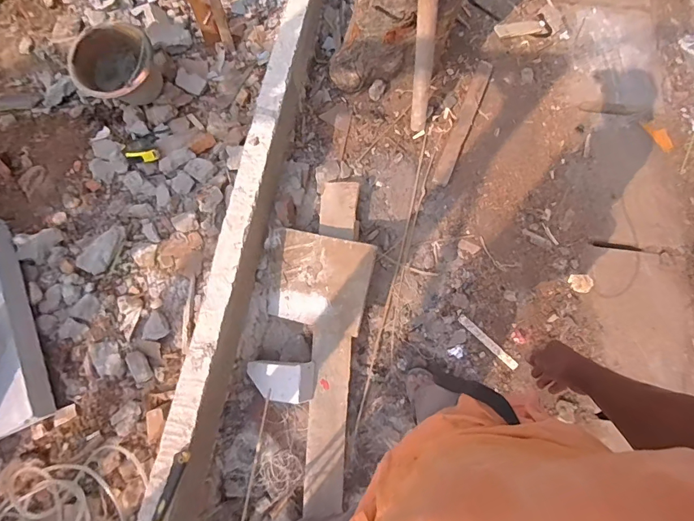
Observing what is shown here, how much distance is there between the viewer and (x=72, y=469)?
1.166m

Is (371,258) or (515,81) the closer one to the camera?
(371,258)

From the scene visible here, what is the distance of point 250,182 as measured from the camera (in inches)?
46.92

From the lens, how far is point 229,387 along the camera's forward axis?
1243 mm

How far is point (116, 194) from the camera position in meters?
1.302

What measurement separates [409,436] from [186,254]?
970 millimetres

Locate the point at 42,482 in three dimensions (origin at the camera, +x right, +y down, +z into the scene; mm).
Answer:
(-790, 574, 1163)

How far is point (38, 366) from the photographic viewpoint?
1176 millimetres

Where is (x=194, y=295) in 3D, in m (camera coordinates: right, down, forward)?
(-0.448, 0.098, 1.248)

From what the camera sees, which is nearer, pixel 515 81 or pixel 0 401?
pixel 0 401

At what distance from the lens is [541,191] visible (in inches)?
57.60

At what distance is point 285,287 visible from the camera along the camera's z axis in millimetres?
1273

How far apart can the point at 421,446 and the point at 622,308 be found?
1.223 m

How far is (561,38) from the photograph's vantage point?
1606mm

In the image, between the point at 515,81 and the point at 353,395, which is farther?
the point at 515,81

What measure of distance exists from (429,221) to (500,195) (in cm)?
30.6

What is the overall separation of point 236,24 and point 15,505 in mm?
1611

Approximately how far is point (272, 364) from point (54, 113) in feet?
3.487

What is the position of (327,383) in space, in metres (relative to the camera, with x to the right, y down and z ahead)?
(-0.052, 0.365, 1.233)

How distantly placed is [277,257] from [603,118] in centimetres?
141.6

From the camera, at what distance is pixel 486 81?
4.927ft

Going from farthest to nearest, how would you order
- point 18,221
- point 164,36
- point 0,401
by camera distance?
point 164,36, point 18,221, point 0,401

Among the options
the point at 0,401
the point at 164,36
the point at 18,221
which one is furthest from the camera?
the point at 164,36
